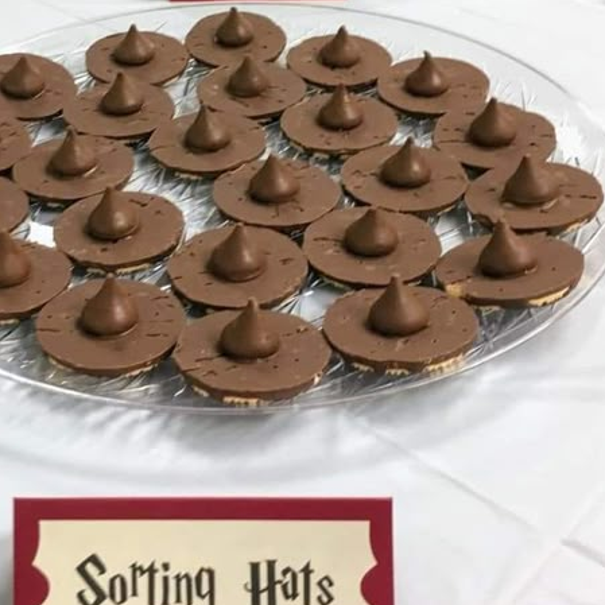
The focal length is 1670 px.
Sanity check: how long is the sorting hat treat near (251, 355) really? Tell me briefly.
Probably 2.6 inches.
Tell me the distance from the viewpoint to the clear plastic platter near (194, 198). Tell me briefly.
Depth: 32.0 inches.
How long is it, the round chocolate wafer disc near (402, 349)? Tell me briefly.
That's around 2.6 inches.
In the actual world, the clear plastic platter near (194, 198) is how far from the sorting hat treat near (251, 355)? Tell me briefly.
Close to 5.2 inches.
